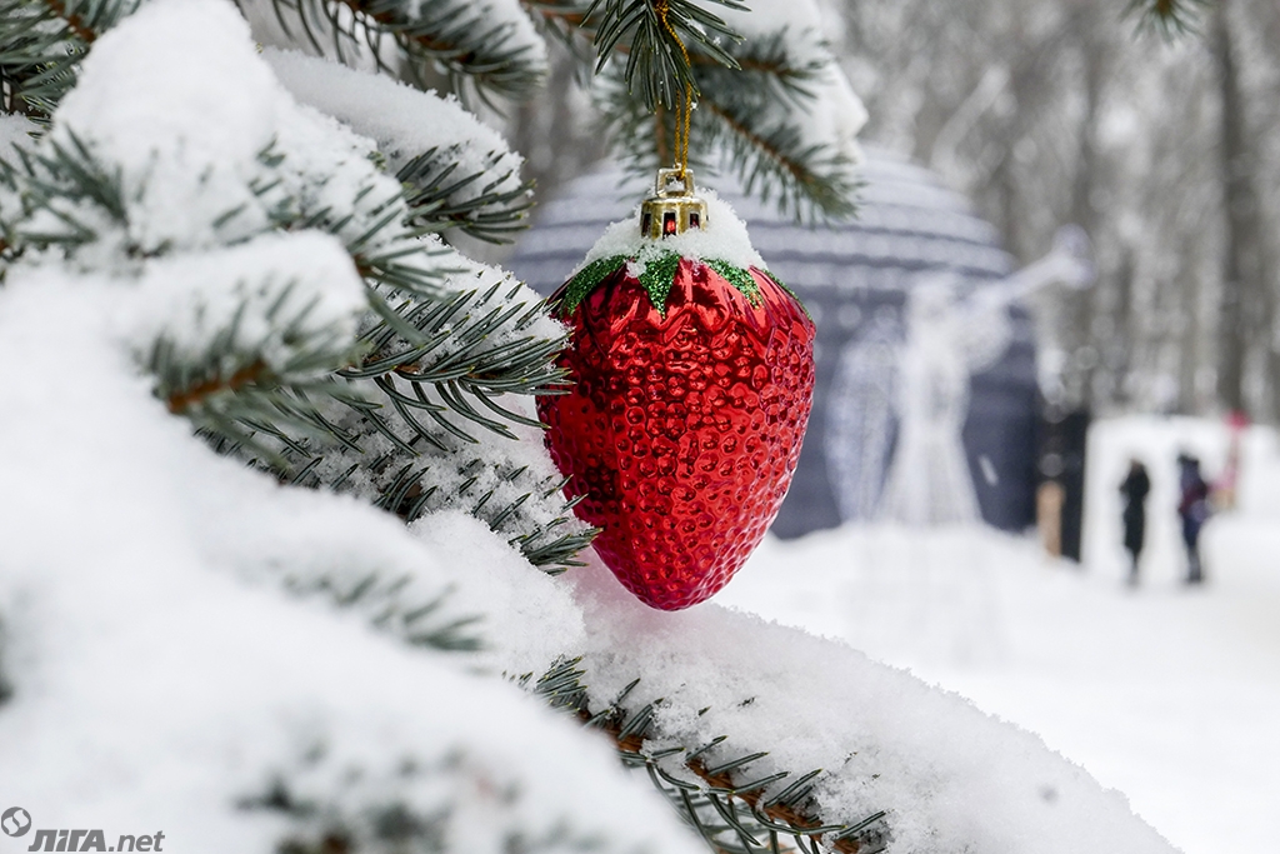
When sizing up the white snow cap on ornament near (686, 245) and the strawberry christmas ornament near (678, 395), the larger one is the strawberry christmas ornament.
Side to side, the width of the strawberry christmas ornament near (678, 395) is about 0.06m.
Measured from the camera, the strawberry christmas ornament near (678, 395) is 0.39m away.
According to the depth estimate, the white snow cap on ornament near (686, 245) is 0.40m from the camera.
